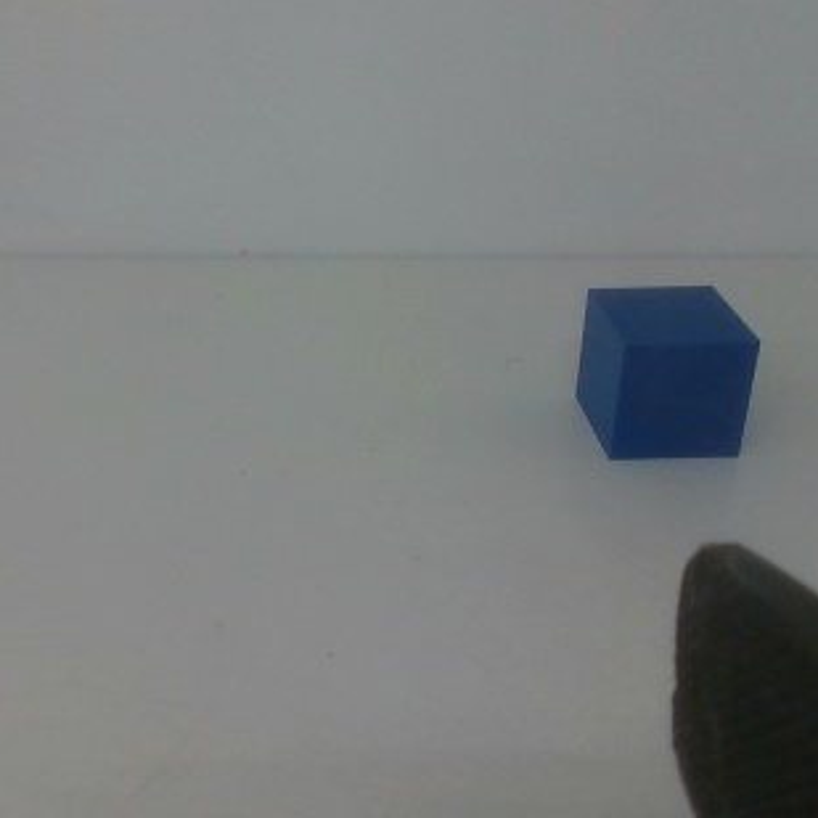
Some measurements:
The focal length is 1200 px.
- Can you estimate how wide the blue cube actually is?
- about 6.8 cm
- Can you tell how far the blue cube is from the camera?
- about 44.4 cm
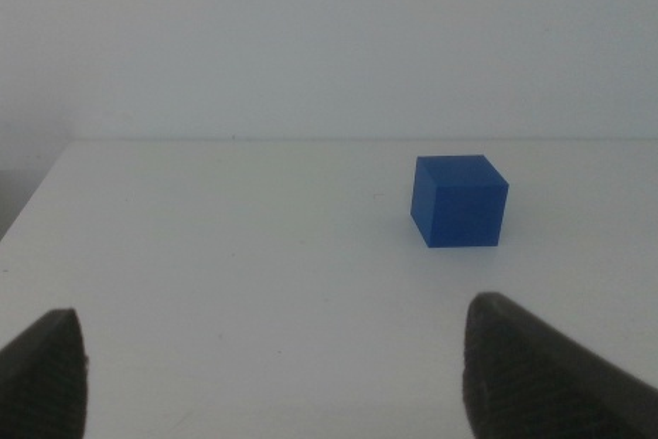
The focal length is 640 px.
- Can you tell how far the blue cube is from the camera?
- about 44.3 cm
